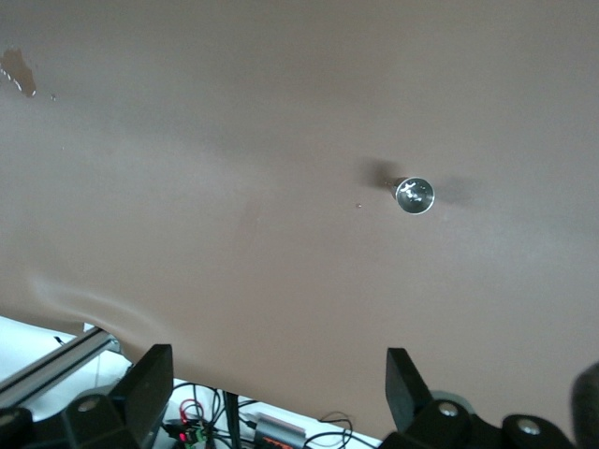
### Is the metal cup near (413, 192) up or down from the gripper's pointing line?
up

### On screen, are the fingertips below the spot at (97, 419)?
no

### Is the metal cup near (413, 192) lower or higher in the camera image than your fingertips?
higher

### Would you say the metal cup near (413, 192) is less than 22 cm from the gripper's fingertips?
no

